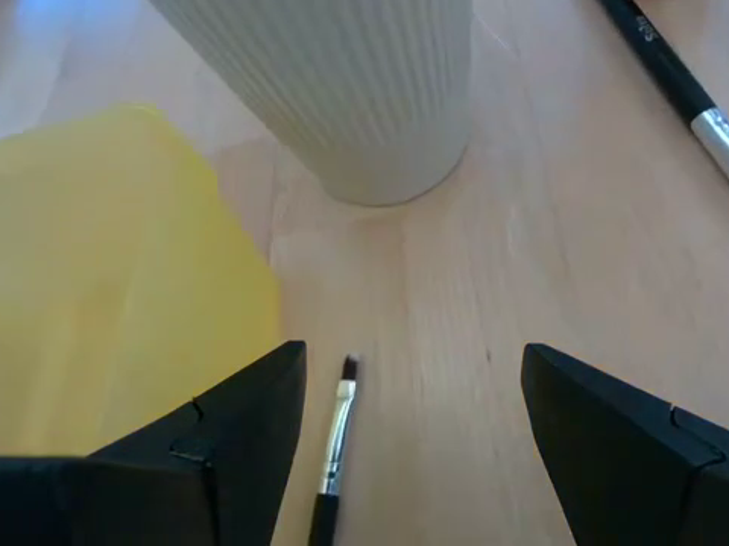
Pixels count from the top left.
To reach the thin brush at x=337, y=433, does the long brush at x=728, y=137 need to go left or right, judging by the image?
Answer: left
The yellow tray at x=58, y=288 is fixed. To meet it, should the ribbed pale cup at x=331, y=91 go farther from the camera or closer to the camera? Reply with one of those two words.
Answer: farther
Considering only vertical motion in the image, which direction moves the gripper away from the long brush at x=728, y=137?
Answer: down
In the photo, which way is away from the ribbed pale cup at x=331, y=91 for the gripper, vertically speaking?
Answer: down
